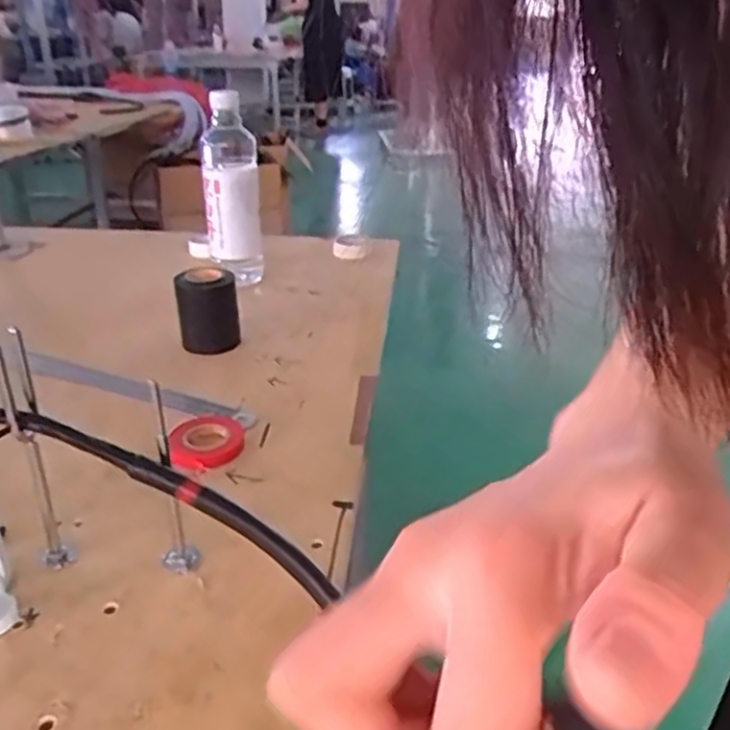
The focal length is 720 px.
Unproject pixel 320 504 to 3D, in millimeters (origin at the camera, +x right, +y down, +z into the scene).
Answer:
(-32, 99, 507)

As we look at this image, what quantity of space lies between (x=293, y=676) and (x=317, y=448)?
0.415 metres

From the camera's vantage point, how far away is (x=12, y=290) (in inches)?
35.72

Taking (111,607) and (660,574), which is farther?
(111,607)

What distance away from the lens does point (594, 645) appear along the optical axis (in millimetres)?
125

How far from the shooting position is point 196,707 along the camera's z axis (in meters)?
0.364

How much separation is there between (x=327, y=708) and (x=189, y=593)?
11.64 inches

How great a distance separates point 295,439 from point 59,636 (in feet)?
0.777

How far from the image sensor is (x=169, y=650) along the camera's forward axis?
396 mm

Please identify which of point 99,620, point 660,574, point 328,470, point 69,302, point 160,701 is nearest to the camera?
point 660,574

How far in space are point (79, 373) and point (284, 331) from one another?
215mm

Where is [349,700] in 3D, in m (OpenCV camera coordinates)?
(-0.004, 0.076, 0.163)

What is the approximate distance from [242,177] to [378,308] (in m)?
0.225

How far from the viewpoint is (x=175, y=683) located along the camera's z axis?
0.376m

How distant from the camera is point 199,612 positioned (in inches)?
16.55

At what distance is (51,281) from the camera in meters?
1.017

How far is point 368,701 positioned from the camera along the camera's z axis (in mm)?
165

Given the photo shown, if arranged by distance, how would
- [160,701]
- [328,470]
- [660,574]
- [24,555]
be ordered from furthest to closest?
[328,470] > [24,555] > [160,701] > [660,574]

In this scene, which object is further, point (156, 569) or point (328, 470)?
point (328, 470)

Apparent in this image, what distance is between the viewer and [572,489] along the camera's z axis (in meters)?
0.180

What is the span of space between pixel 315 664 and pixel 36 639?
30.5 centimetres

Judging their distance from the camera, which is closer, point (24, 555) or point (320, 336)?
point (24, 555)

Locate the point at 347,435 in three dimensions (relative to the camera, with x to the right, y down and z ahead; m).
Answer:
(-0.015, 0.059, 0.599)
